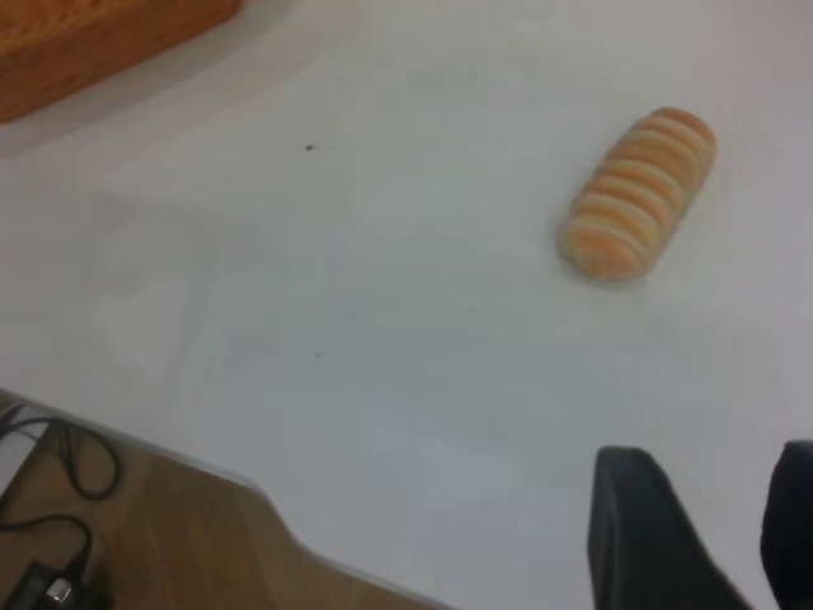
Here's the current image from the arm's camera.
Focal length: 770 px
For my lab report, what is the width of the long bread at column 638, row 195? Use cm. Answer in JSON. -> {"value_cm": 6.3}
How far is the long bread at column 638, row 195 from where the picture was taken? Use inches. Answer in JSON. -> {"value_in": 19.2}
